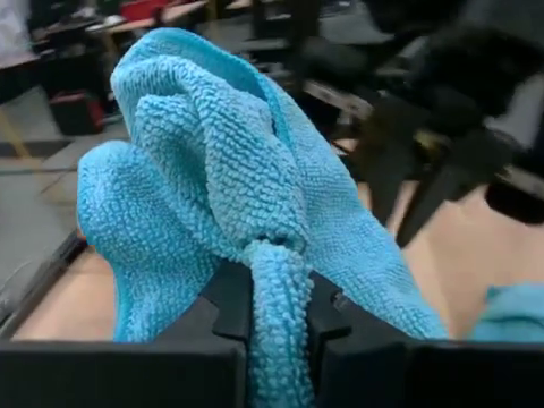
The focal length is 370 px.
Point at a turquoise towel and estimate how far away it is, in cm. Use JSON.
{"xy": [226, 185], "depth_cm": 10.1}
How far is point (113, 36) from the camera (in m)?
4.218
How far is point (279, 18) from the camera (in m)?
1.135
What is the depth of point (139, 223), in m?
0.112
